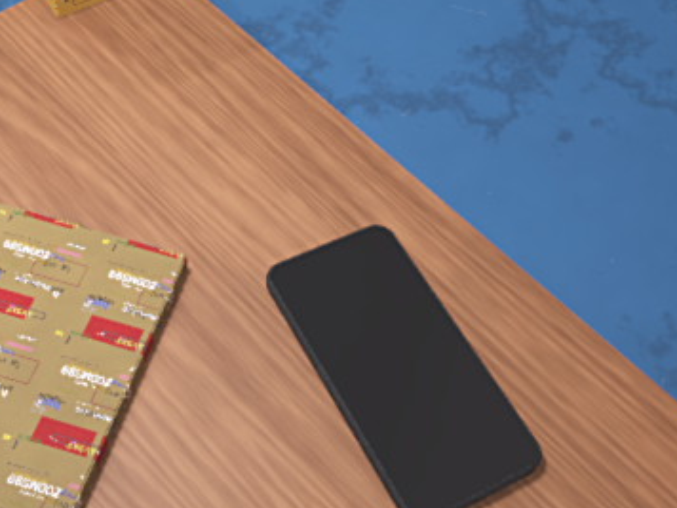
[request] How far from the camera would you say the spot at pixel (377,427) is, in centimetres?
[reply] 52.8 centimeters
[request] In this picture, how far from the camera is the spot at pixel (111,206), in centimetres?
[reply] 59.8 centimeters
[request] How distant is the spot at pixel (111,206) from the phone at (402,375), in centimetres?
[reply] 18.3 centimeters
[request] Give me the range from the camera to the spot at pixel (316,316). (Unit: centimetres)
[reply] 56.0 centimeters
[request] How distant is the spot at pixel (377,427) from the spot at pixel (491,411), in centimetres?
[reply] 5.6 centimeters
[request] I want to know how far the phone at (402,375) is from the camera. (Unit: centimetres)
[reply] 54.5 centimeters
[request] Along the viewing direction, how far away is the spot at pixel (50,273), in centimetres?
[reply] 55.9 centimeters
[request] Is the spot at pixel (362,410) at less than 100 centimeters from the camera? (yes/no)
[reply] Yes
